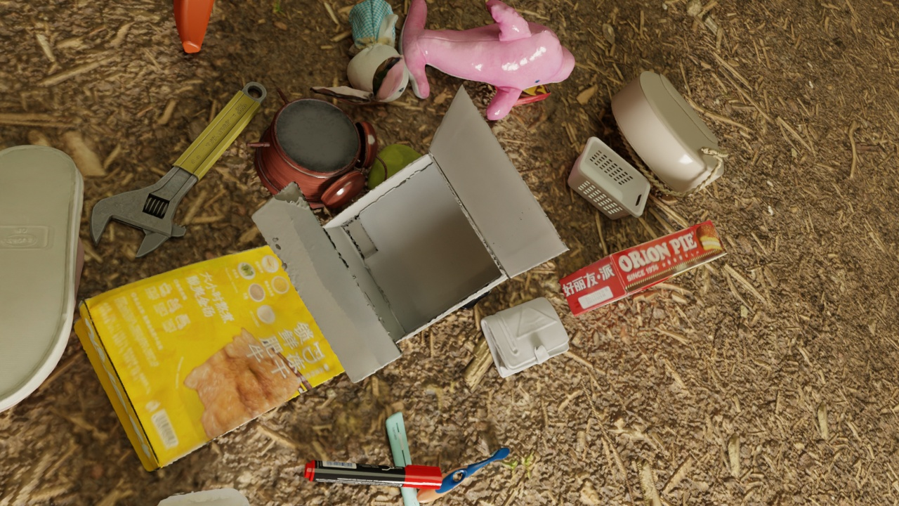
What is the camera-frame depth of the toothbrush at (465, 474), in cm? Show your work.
Opposite edges: (418, 501), (507, 447)
Actual size across the view ≈ 11.9 cm
Size in pixels = √((507 - 418)² + (501 - 447)²) = 104 px
Focal length ≈ 640 px
Distance from the camera = focal length × actual size / size in pixels = 640 × 11.9 / 104 = 73.2 cm
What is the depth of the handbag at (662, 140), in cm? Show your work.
Opposite edges: (623, 87), (704, 187)
Actual size across the view ≈ 21.2 cm
Size in pixels = √((704 - 623)² + (187 - 87)²) = 129 px
Distance from the camera = focal length × actual size / size in pixels = 640 × 21.2 / 129 = 105.2 cm
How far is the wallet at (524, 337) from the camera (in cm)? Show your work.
Opposite edges: (490, 351), (562, 323)
Actual size across the view ≈ 10.1 cm
Size in pixels = √((562 - 490)² + (351 - 323)²) = 77 px
Distance from the camera = focal length × actual size / size in pixels = 640 × 10.1 / 77 = 83.9 cm
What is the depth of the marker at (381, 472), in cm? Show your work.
Opposite edges: (303, 471), (442, 477)
Actual size across the view ≈ 14.6 cm
Size in pixels = √((442 - 303)² + (477 - 471)²) = 139 px
Distance from the camera = focal length × actual size / size in pixels = 640 × 14.6 / 139 = 67.2 cm
